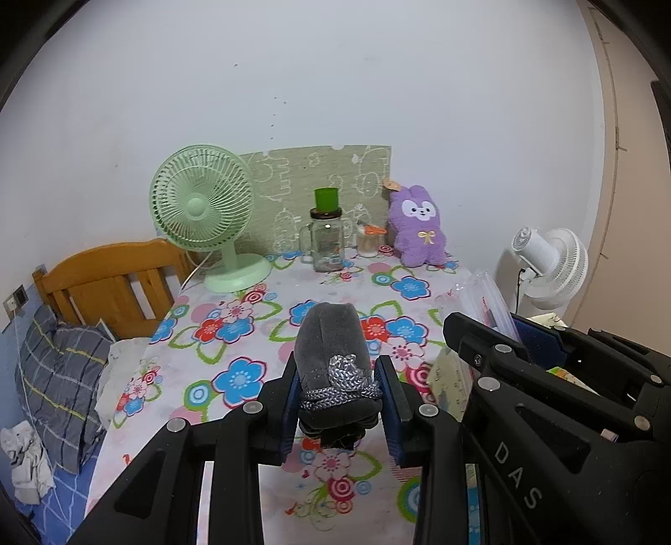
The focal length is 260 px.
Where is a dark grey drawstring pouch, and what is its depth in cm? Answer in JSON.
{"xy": [341, 398], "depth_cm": 8.8}
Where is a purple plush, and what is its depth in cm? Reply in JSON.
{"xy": [413, 212], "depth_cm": 58.3}
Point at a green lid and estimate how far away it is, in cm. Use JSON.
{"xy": [325, 195], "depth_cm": 51.1}
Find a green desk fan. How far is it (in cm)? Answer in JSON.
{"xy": [201, 193], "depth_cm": 37.8}
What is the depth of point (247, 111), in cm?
48.6
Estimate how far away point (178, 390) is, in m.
0.310
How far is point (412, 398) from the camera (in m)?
0.082
